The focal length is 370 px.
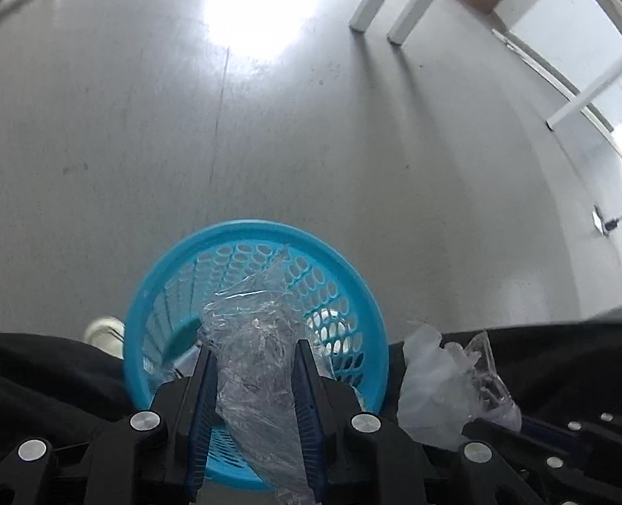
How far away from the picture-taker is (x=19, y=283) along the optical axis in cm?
46.3

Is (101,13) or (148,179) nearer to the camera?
(148,179)

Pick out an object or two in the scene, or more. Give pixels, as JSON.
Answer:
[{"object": "crumpled clear plastic wrap", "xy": [256, 377]}]

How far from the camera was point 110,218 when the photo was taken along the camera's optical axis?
56.8cm

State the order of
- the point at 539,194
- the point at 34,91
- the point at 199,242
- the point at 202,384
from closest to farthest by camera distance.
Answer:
1. the point at 202,384
2. the point at 199,242
3. the point at 34,91
4. the point at 539,194

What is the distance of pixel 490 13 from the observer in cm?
196.9

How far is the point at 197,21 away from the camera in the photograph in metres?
0.839

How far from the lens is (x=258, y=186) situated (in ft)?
2.333

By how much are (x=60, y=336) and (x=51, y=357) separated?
0.339 m

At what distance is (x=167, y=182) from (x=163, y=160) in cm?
5.1

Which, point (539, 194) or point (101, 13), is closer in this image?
point (101, 13)

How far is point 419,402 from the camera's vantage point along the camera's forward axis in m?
0.152

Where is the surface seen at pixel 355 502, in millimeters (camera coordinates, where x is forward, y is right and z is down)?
(67, 12, 54)

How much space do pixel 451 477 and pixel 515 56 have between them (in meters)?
2.545

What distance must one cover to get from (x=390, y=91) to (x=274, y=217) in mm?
602

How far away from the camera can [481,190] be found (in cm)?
102.2

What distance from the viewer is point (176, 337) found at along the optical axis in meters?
0.531

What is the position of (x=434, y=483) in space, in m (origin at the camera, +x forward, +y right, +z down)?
(0.066, 0.028, 0.048)
